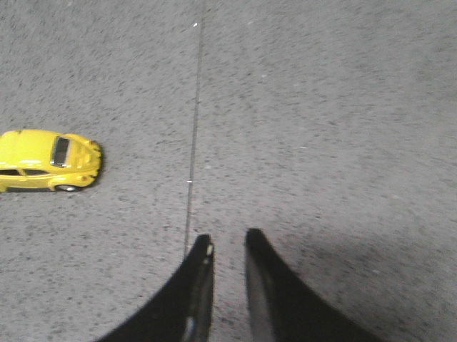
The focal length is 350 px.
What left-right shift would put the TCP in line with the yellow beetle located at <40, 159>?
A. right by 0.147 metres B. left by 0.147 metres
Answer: B
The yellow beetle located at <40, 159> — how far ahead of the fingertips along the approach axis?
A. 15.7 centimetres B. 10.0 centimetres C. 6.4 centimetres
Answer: A
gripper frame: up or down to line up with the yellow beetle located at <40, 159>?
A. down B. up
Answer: A
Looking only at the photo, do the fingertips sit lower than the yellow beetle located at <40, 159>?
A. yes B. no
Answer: A
